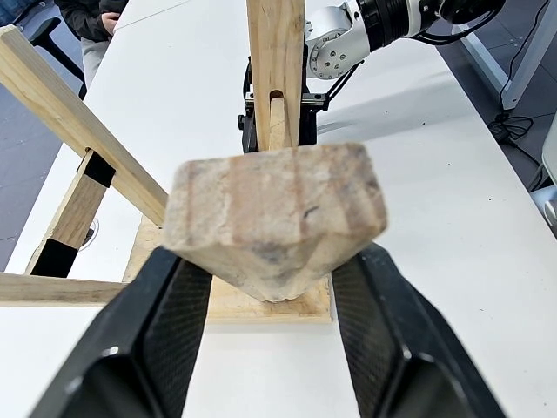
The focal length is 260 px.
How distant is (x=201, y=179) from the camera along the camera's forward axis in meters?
0.062

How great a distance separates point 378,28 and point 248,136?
18.4cm

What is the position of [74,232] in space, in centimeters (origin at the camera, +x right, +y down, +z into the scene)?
(-13.8, 0.8, 17.9)

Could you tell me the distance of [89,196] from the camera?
18.9 cm

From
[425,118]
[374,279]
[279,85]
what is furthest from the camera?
[425,118]

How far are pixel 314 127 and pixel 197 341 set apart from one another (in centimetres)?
24.6

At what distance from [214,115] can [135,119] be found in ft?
0.539

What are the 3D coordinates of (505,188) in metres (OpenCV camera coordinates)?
(0.234, -0.034, 0.271)

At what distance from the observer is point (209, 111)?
450mm

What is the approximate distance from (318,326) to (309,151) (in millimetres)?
218

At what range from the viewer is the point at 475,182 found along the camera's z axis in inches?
11.08

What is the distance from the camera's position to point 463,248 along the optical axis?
0.252 m

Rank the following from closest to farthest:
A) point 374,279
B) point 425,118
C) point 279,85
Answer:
point 374,279 → point 279,85 → point 425,118

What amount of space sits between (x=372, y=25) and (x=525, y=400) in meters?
0.361

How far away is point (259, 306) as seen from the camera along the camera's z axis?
0.255 m

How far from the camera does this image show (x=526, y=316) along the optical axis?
215 mm

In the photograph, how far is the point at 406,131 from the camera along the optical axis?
1.101 feet

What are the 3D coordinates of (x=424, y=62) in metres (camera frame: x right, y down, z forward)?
(0.214, -0.233, 0.387)

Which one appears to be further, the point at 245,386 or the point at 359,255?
the point at 245,386

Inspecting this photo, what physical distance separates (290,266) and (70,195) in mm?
183

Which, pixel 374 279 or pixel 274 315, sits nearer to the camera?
pixel 374 279

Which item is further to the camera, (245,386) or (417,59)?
(417,59)

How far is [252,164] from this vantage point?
6.2cm
